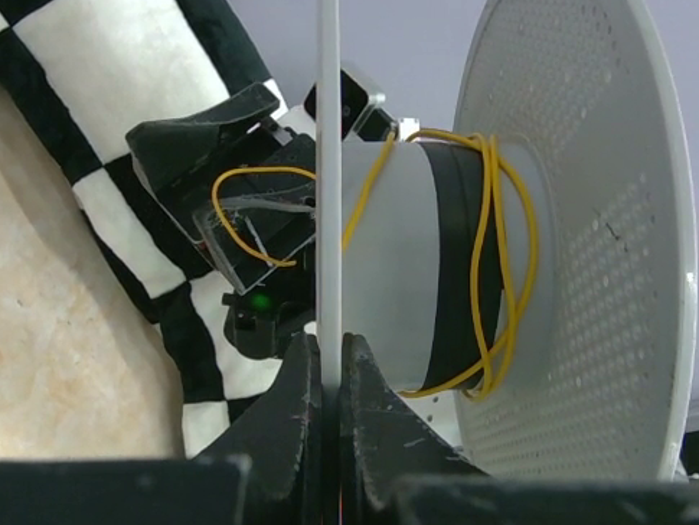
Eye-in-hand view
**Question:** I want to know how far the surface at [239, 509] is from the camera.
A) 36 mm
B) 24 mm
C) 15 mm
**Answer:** A

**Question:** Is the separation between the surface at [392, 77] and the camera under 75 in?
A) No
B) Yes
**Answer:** B

